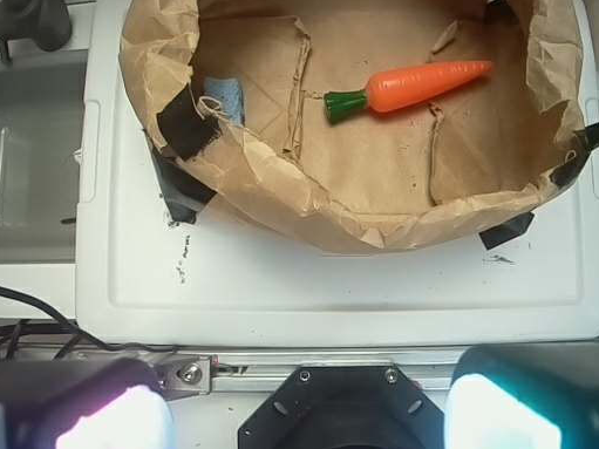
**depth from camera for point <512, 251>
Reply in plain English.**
That's 0.284m.

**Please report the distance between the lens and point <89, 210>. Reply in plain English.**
0.293m, roughly.

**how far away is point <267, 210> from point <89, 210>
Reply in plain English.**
Just about 0.183m.

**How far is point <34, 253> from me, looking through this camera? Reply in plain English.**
It's 0.303m away.

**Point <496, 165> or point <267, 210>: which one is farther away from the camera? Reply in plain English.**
Probably point <496, 165>.

